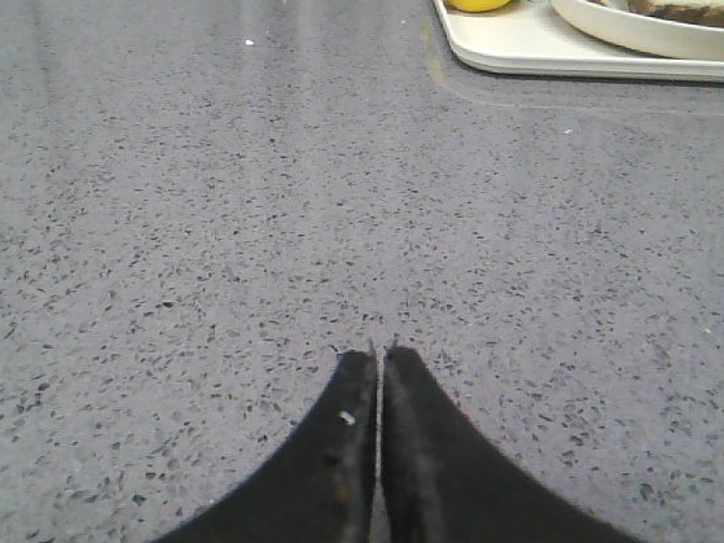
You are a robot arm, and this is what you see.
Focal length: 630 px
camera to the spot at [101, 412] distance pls 169 mm
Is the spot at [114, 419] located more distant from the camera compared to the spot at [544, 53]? no
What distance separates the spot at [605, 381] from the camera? 182 mm
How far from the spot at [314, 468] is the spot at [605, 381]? 127 mm
